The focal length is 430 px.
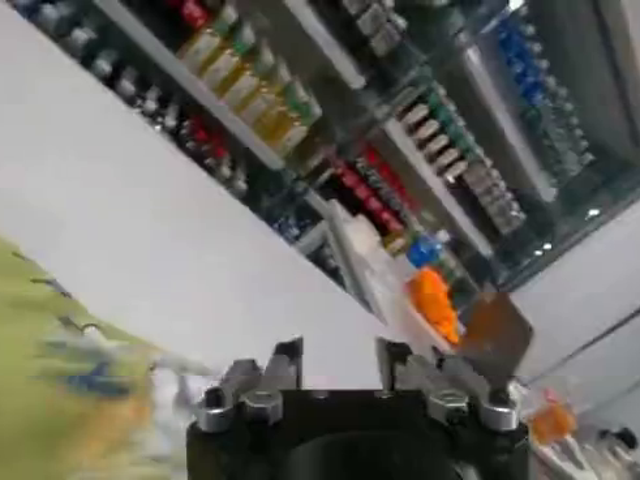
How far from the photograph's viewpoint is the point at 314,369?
47.4 cm

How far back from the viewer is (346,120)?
4.331 feet

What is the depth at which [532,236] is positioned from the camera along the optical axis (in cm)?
195.3

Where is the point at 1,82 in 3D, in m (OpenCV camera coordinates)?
(-0.267, -0.132, 0.359)

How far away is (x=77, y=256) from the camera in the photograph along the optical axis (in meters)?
0.30

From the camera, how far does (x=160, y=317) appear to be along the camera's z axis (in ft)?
1.06

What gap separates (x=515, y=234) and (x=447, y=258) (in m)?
0.34

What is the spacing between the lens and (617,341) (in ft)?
9.26

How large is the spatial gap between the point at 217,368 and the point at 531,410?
136.0 cm

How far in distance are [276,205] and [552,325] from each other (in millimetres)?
2179

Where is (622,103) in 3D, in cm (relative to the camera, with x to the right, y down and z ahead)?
(113.8, -51.2, 161.7)

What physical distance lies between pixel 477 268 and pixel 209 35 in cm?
151.0

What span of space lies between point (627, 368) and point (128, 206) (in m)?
3.56

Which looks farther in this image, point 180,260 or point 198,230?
point 198,230

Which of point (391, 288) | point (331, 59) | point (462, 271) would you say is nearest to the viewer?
point (391, 288)

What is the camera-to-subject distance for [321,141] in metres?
1.34

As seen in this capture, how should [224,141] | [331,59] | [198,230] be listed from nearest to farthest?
[198,230]
[331,59]
[224,141]

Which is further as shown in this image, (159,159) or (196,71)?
(196,71)

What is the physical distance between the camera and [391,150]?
1.81 m

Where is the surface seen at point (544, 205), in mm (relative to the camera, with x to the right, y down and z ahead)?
(1004, -154, 1925)

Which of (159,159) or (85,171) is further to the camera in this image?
(159,159)

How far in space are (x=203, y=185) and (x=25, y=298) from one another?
341 mm

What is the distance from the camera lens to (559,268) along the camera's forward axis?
2.51m
